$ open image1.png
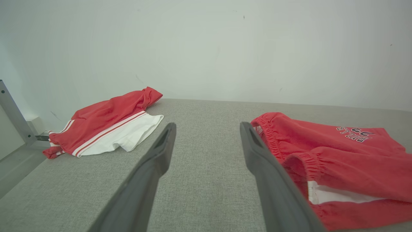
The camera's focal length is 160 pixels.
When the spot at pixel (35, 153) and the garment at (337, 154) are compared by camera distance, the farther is the spot at pixel (35, 153).
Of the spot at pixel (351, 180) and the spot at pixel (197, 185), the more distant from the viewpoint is the spot at pixel (197, 185).
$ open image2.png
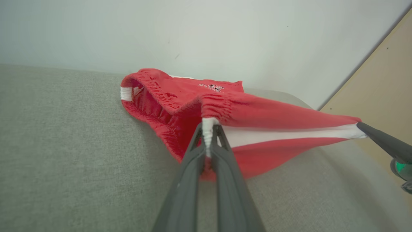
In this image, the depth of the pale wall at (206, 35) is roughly 45.8 centimeters.
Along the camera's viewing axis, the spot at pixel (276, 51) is 62.1 centimeters out.
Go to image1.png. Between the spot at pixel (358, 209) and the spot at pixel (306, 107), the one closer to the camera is the spot at pixel (358, 209).
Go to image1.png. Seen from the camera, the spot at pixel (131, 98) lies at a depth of 40.5 centimeters.
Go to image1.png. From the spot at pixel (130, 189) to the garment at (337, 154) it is 24.4 centimeters.
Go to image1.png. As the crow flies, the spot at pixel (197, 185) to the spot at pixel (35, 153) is 92.1 centimeters.
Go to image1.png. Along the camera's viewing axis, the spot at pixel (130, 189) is 6.2 centimeters out.
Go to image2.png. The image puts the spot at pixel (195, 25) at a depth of 42.5 centimeters.
